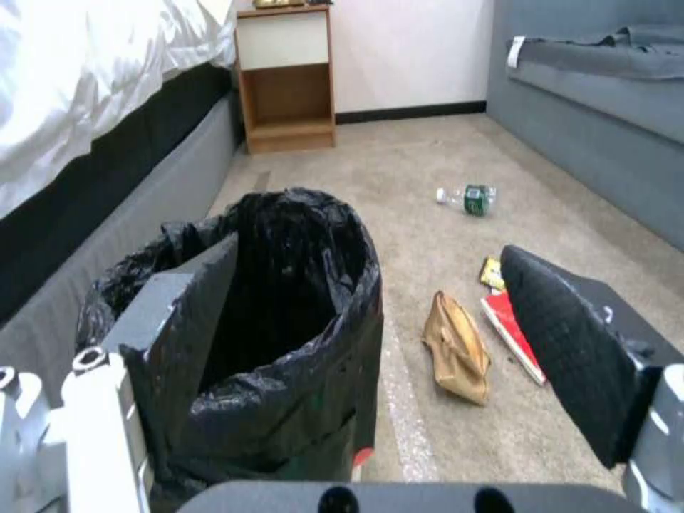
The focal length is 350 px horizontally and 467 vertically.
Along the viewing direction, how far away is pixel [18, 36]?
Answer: Approximately 0.43 meters.
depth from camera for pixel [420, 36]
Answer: Approximately 1.79 meters.
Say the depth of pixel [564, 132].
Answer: Approximately 1.22 meters.
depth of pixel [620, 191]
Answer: Approximately 0.98 meters.
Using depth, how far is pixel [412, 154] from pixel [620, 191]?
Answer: Approximately 0.73 meters.
